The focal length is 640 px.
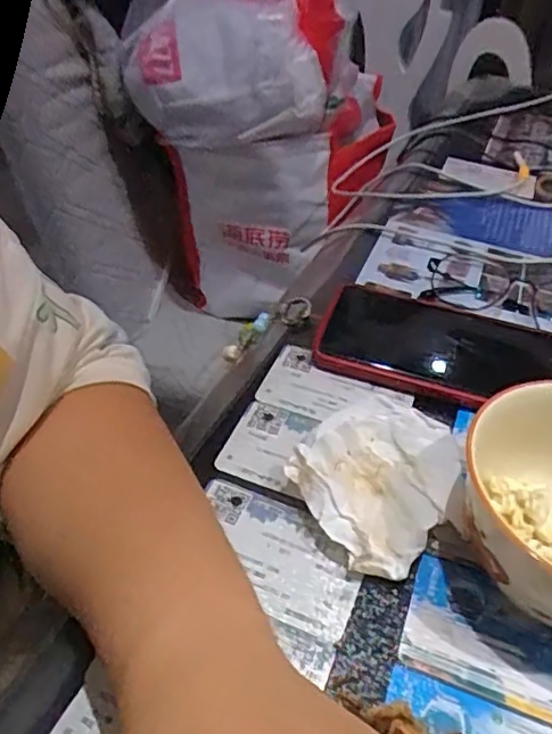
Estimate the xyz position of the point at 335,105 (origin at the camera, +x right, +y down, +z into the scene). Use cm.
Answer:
(6.9, -30.7, 74.4)

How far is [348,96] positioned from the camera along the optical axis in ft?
2.45

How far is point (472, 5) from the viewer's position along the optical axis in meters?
0.93

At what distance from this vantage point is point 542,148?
2.236 feet

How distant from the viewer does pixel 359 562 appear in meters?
0.29

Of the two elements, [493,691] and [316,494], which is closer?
[493,691]

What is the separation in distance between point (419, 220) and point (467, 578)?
345mm

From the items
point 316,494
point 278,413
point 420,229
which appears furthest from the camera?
point 420,229

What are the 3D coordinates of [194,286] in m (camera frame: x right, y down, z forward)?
(-0.114, -0.113, 0.896)

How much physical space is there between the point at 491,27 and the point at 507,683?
0.90 metres

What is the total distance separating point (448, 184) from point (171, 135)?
12.88 inches

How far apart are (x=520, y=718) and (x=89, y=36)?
752mm

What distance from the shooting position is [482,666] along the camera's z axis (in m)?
0.27

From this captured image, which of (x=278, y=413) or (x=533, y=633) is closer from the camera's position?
(x=533, y=633)

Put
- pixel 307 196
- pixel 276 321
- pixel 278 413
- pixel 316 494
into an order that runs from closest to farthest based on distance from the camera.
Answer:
pixel 316 494, pixel 278 413, pixel 276 321, pixel 307 196

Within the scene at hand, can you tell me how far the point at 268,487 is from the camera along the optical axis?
32.9cm

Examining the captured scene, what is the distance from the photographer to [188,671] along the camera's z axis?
0.17 metres

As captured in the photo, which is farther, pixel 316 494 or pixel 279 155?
pixel 279 155

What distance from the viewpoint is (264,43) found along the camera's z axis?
680 mm

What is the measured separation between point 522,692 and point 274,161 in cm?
58.4

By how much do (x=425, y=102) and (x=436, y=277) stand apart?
2.743 feet

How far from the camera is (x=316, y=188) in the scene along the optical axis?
758 mm

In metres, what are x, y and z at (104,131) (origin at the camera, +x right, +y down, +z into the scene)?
(-0.212, -0.290, 0.788)
